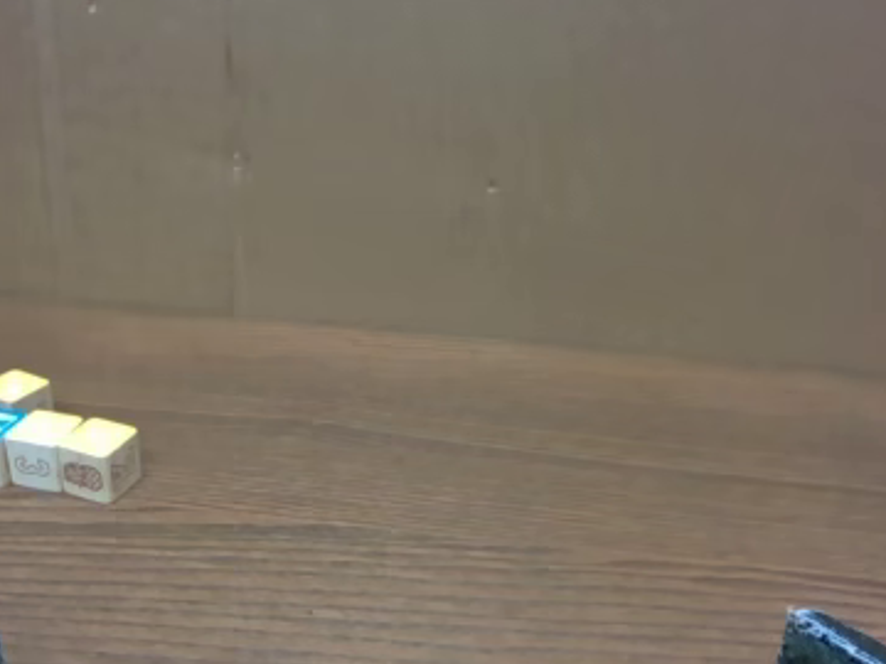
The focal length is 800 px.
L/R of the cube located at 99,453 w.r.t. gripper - left
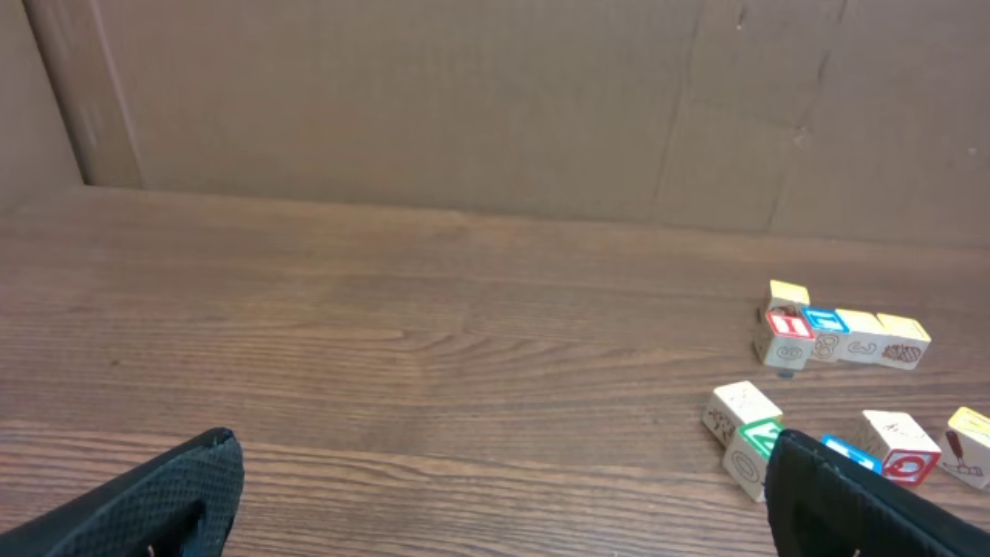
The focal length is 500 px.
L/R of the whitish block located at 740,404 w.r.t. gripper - right
